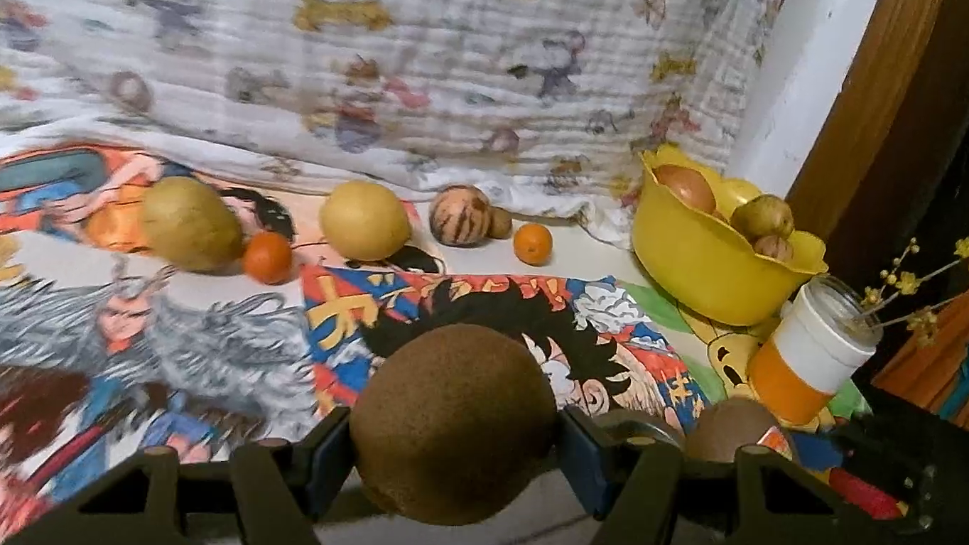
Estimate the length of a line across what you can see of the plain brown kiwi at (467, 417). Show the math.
True span ≈ 5.4 cm
Edges: (363, 484), (541, 371)
Apparent span = √((541 - 363)² + (484 - 371)²) = 211 px
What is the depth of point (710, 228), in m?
0.382
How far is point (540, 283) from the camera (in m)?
0.409
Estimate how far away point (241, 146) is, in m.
0.367
